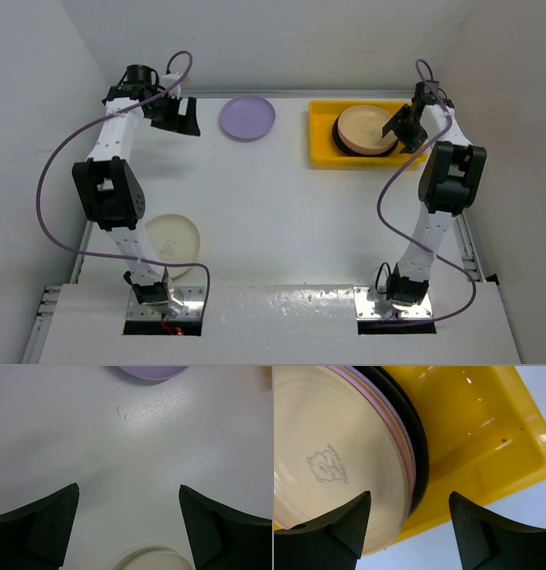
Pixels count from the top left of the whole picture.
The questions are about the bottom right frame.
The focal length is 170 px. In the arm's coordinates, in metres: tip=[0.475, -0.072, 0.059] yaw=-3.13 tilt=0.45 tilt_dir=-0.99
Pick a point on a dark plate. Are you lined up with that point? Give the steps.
Dark plate: pixel (416, 438)
Going straight down, the gripper lands at: (409, 494)
Gap right in the image ≈ -0.001 m
Gap up in the image ≈ 0.043 m
Image right, in the arm's axes = (cos(yaw), sin(yaw)) = (cos(-3.13), sin(-3.13)) = (-1.000, -0.012)
Image up, in the arm's axes = (-sin(yaw), cos(yaw)) = (0.012, -1.000)
Move = gap right × image right + gap up × image up = -0.001 × (-1.000, -0.012) + 0.043 × (0.012, -1.000) = (0.002, -0.043) m
Target = tip + move = (0.475, -0.072) + (0.002, -0.043) = (0.477, -0.115) m
Distance to move = √(0.002² + (-0.043)²) = 0.043 m
Lined up (within 0.02 m)? 0.043 ≥ 0.02, so no
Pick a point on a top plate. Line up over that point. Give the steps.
Top plate: pixel (325, 451)
Going straight down, the gripper lands at: (409, 494)
Gap right in the image ≈ -0.086 m
Gap up in the image ≈ 0.030 m
Image right, in the arm's axes = (cos(yaw), sin(yaw)) = (cos(-3.13), sin(-3.13)) = (-1.000, -0.012)
Image up, in the arm's axes = (-sin(yaw), cos(yaw)) = (0.012, -1.000)
Move = gap right × image right + gap up × image up = -0.086 × (-1.000, -0.012) + 0.030 × (0.012, -1.000) = (0.086, -0.029) m
Target = tip + move = (0.475, -0.072) + (0.086, -0.029) = (0.561, -0.101) m
Distance to move = √(0.086² + (-0.029)²) = 0.091 m
Lined up before the move (within 0.02 m)? 0.091 ≥ 0.02, so no
